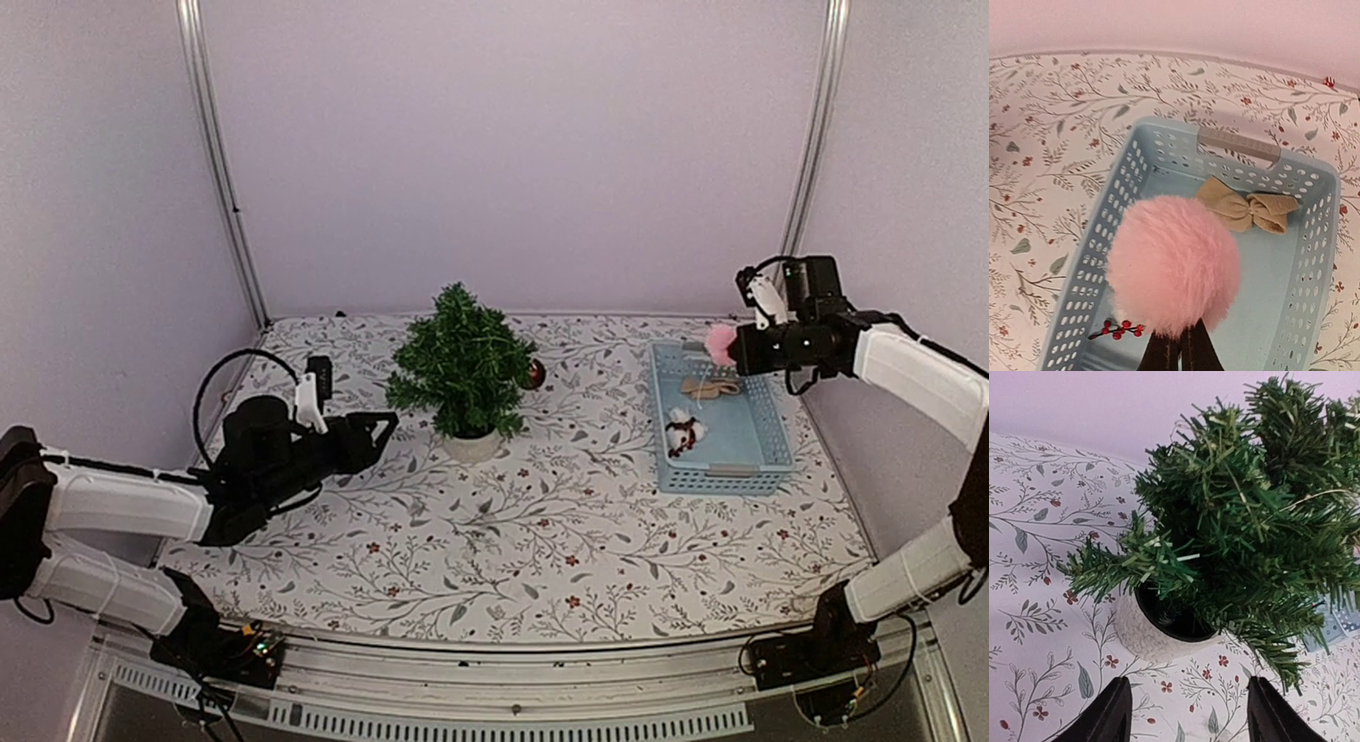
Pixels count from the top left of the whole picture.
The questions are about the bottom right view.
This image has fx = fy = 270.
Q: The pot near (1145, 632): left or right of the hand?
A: Easy: left.
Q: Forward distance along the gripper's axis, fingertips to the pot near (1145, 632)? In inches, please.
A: 4.3 inches in the pointing direction.
